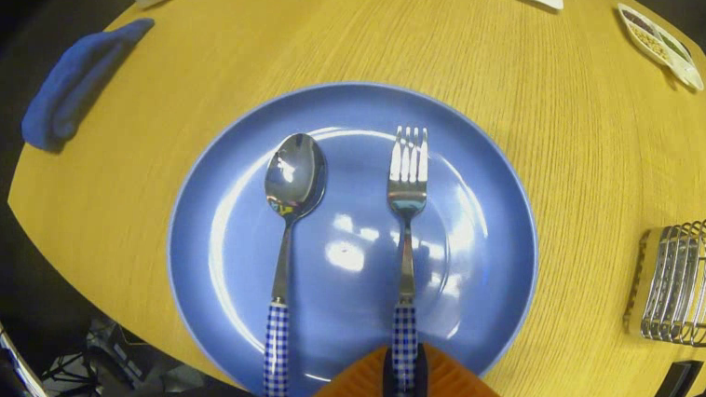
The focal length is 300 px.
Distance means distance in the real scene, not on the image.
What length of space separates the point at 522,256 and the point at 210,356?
18.9cm

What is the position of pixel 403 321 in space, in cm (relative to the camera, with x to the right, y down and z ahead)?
(2.2, 6.6, 13.1)

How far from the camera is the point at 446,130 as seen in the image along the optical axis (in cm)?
18.0

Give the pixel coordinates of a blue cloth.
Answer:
(79, 78)

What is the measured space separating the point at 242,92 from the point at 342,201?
14.1 cm

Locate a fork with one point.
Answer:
(407, 190)

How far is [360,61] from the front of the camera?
226mm

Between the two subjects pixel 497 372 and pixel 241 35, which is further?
pixel 241 35

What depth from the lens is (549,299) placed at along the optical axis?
160mm

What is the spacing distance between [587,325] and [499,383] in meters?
0.081

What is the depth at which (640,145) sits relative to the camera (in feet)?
0.608

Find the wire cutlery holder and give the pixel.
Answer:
(699, 285)

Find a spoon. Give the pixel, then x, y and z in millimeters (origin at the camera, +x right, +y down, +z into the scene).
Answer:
(292, 185), at (-35, -9, 175)

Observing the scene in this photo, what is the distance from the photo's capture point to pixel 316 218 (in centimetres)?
18.4

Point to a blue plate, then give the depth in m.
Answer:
(484, 190), 0.173 m

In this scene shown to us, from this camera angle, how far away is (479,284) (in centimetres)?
15.9

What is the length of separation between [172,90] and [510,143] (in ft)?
0.998

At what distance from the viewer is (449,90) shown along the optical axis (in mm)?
211

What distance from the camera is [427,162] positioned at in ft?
0.608

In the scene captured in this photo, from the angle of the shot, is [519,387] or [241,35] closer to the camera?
[519,387]

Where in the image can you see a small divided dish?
(659, 46)

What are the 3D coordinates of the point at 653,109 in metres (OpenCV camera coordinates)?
(0.314, -0.130, 0.196)
